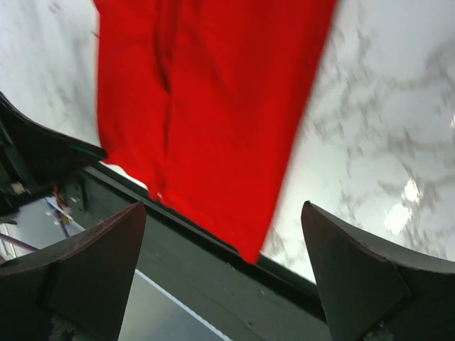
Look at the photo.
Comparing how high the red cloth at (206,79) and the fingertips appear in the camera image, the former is higher.
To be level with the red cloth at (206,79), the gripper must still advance 12.5 cm.
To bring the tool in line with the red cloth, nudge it left.
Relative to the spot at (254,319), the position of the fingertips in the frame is higher.
